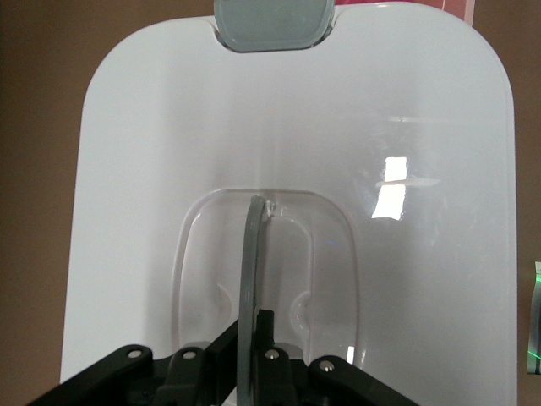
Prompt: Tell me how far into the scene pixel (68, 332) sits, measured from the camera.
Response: 7.4 inches

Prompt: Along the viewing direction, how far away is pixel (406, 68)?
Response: 7.0 inches

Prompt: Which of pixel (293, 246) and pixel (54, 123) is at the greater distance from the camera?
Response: Pixel (54, 123)

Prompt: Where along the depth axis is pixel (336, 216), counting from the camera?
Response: 7.2 inches

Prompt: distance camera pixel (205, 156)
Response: 7.9 inches

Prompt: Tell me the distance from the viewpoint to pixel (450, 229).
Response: 6.6 inches

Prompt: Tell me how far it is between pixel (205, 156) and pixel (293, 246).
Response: 3.0 inches

